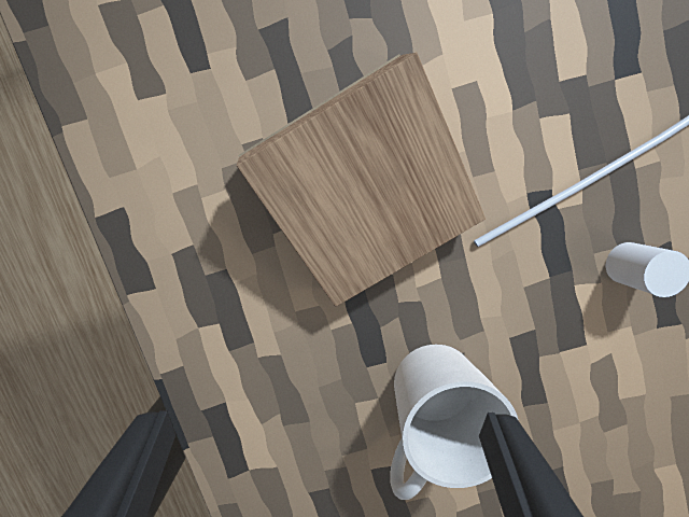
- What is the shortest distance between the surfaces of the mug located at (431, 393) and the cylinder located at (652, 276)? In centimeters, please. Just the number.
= 12.3
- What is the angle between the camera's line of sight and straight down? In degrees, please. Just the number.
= 10
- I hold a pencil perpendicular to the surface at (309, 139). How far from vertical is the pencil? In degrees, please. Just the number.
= 16
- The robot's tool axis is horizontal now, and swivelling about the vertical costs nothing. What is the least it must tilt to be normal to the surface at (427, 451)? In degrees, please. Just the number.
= 4
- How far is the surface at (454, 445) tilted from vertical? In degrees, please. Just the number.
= 4
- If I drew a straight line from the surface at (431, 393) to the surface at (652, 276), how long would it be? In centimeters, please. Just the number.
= 17.1
